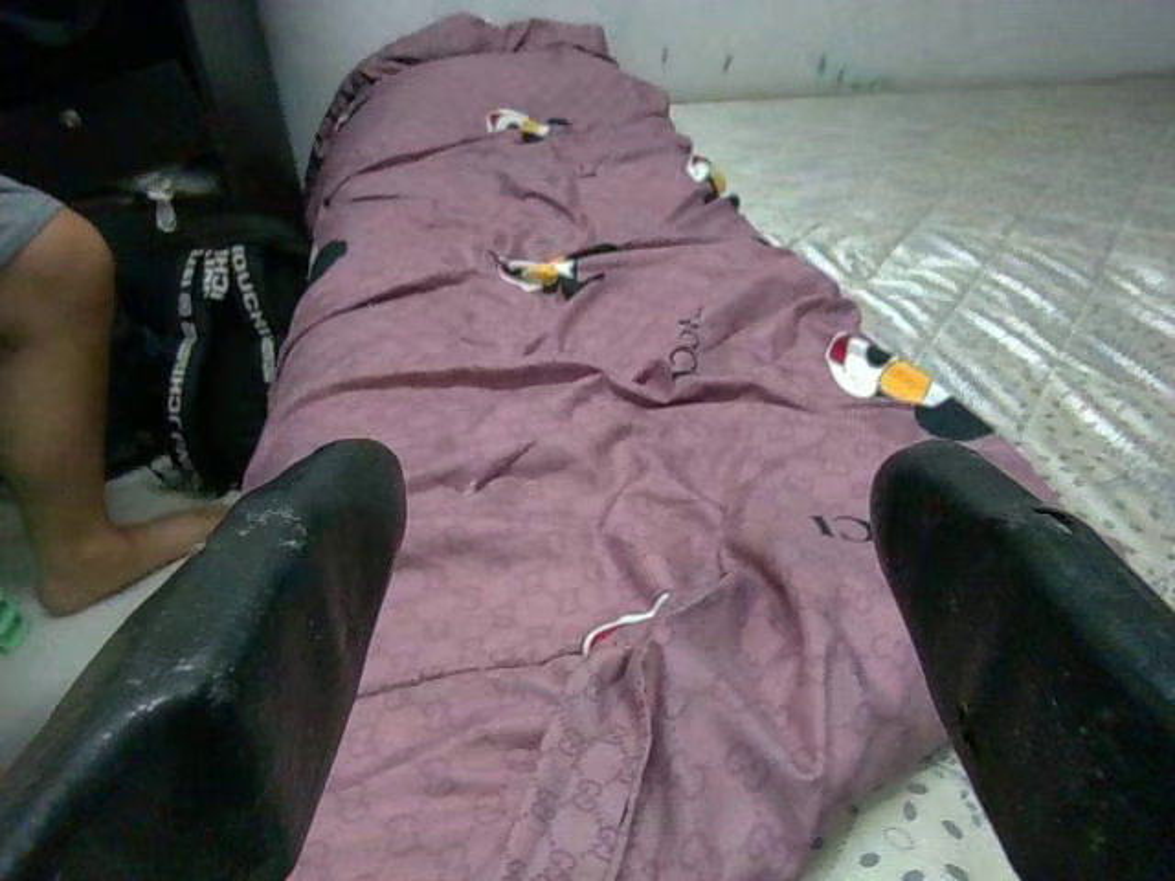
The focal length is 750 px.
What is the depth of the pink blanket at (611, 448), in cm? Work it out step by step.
Actual size ≈ 44.9 cm
Endpoints: (249, 471), (920, 430)
Size in the image = √((920 − 249)² + (471 − 430)²) = 672 px
Depth = focal length × actual size ÷ size in the image = 750 × 44.9 ÷ 672 = 50.1 cm
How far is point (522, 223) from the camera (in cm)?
79.3
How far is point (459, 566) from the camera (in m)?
0.391
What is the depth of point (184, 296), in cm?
95.2
